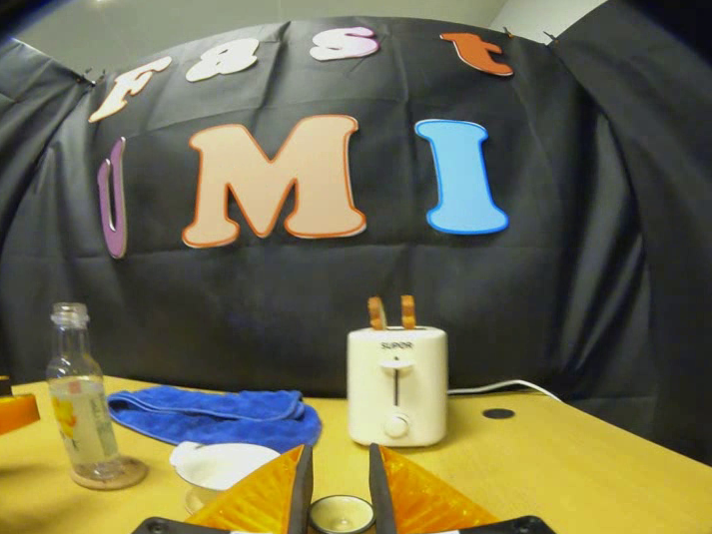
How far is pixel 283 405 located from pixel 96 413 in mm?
317

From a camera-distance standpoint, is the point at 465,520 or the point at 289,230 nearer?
the point at 465,520

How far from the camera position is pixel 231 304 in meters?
0.623

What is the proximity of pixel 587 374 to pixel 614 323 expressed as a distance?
142 millimetres

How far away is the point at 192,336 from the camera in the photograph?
627mm

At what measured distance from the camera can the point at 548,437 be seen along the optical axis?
0.319 metres

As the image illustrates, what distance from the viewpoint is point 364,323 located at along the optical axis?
0.612 metres

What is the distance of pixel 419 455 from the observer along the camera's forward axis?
327 millimetres

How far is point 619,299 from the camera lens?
1.689 feet

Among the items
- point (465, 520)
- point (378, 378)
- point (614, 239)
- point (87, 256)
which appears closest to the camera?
point (465, 520)

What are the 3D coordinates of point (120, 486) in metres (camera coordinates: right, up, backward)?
(-0.237, -0.235, -0.177)

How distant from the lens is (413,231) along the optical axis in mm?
621

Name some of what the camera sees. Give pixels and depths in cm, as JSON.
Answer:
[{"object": "bottle", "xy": [84, 397], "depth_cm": 18.7}, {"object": "teacup lid", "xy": [343, 515], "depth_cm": 8.9}]

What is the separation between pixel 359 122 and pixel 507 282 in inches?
19.77

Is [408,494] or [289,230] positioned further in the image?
[289,230]

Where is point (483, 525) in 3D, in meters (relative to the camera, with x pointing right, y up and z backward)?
(0.036, -0.075, -0.053)

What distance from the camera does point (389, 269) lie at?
0.617 meters

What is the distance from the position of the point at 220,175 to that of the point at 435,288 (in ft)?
1.724
